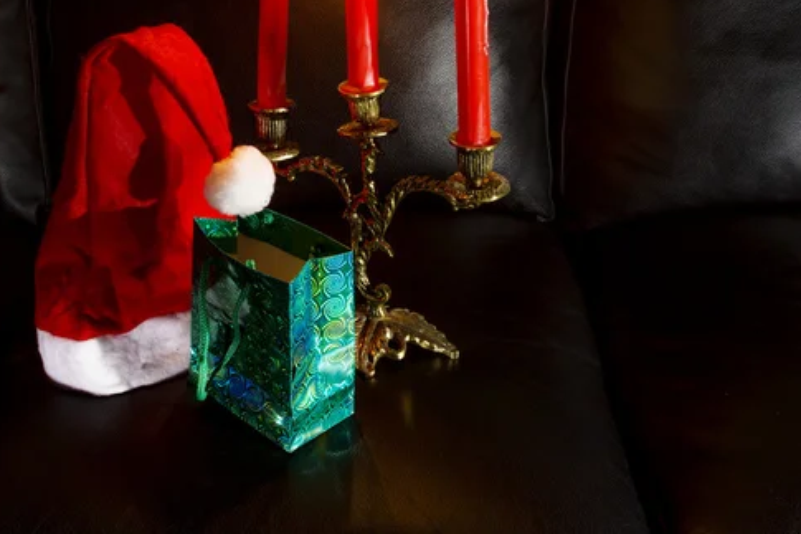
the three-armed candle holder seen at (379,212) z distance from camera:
1.3 meters
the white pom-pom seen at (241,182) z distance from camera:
1.2 meters
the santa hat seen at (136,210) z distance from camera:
1.3 meters
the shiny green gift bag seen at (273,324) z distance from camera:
1.2 meters
